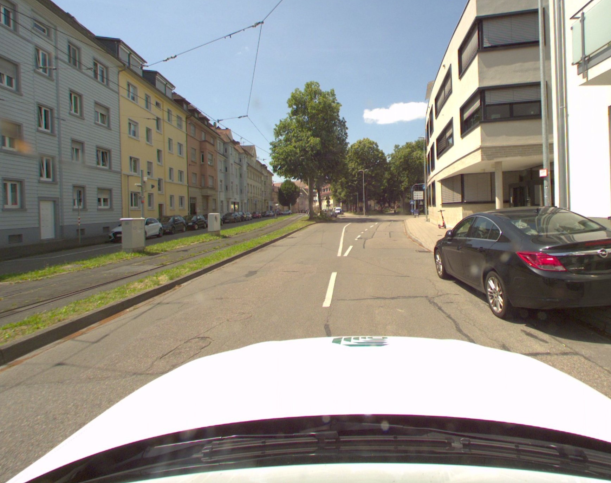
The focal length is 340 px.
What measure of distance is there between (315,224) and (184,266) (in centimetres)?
2771

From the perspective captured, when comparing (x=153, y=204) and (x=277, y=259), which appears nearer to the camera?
(x=277, y=259)

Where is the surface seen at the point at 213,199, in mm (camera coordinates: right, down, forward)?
(-13520, -6417, 53875)

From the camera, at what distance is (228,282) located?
813cm

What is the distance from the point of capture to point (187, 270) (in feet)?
31.5

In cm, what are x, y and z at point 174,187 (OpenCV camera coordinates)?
(-1407, -597, 3966)

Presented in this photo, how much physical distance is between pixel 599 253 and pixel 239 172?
71478 millimetres

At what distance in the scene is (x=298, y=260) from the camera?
35.6 feet

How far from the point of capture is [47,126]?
22.1 m

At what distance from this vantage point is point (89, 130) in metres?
25.4

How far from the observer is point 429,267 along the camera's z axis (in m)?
8.58

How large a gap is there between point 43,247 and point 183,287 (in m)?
15.9

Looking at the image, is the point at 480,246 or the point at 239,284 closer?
the point at 480,246

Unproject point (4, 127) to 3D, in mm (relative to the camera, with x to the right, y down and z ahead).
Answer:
(-14989, -5791, 19222)

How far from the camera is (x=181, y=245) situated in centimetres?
1757

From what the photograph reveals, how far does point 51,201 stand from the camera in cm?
2247

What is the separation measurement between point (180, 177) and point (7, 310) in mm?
37606

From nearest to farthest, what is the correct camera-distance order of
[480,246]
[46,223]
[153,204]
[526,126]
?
[480,246] < [526,126] < [46,223] < [153,204]

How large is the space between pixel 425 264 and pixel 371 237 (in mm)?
9830

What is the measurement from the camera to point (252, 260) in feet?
38.8

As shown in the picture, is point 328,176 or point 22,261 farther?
point 328,176

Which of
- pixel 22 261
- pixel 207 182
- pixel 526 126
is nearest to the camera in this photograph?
pixel 526 126

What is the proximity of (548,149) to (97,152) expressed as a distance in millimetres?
28858
